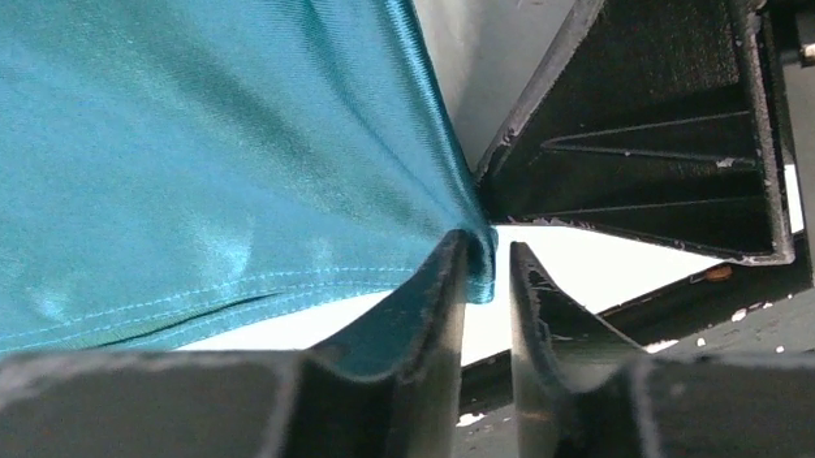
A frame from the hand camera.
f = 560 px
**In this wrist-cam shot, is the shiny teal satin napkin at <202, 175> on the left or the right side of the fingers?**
Going by the photo, left.

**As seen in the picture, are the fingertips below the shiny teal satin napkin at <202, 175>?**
Yes.

